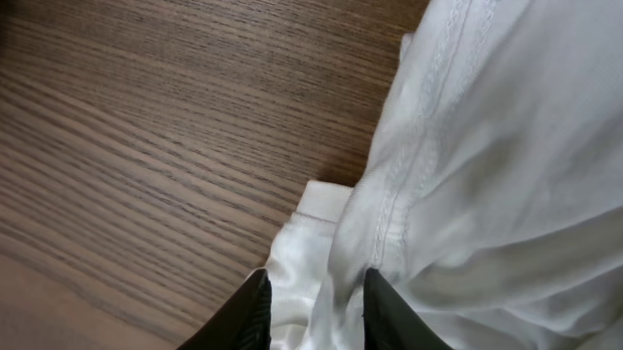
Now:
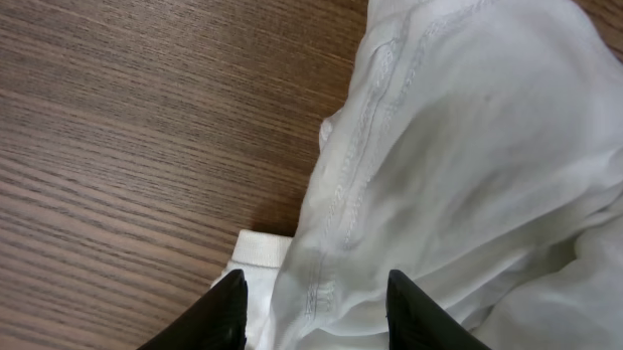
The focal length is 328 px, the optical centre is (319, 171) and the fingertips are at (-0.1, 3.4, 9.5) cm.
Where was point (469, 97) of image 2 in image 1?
out of view
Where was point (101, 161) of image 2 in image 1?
[203, 123]
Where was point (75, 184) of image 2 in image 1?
[180, 147]
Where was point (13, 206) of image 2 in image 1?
[126, 167]
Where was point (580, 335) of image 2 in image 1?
out of view
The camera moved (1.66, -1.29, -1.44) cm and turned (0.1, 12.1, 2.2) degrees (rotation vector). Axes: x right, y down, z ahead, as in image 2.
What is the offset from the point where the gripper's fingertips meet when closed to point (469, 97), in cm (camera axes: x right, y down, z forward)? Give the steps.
Match in image 1: out of view, so can't triangulate
Depth by eye ≈ 12.8 cm
Right of the camera = (x − centre x) × depth / focal length = (469 − 319) × 12.8 / 328 = 5.9 cm
Down from the camera = (y − centre y) × depth / focal length = (97 − 171) × 12.8 / 328 = -2.9 cm
Offset = (right, down, depth) − fingertips = (5.9, -2.9, 12.8) − (-0.1, 3.4, 9.5) = (6.0, -6.3, 3.3) cm
Between the fingers? no
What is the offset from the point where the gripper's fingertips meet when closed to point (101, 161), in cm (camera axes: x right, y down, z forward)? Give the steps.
Match in image 1: (203, 123)
Lens distortion: small
Corrected for the turn = (203, 123) rotated by (-0.1, -12.1, -2.2) degrees = (115, 125)
Parallax in y = 125 − 161 = -36 px
Pixels from centre = 125 − 171 = -46 px
Depth = (focal length × move down − pixels from centre × move ahead) / parallax = (328 × (-1.29) − (-46) × (-1.44)) / (-36) = (-423.12 − 66.24) / (-36) = -489.36 / (-36) = 13.6 cm
Right of the camera ≈ -9.2 cm
Down from the camera ≈ -0.4 cm
Offset = (right, down, depth) − fingertips = (-9.2, -0.4, 13.6) − (-0.1, 3.4, 9.5) = (-9.1, -3.8, 4.1) cm
Between the fingers? no
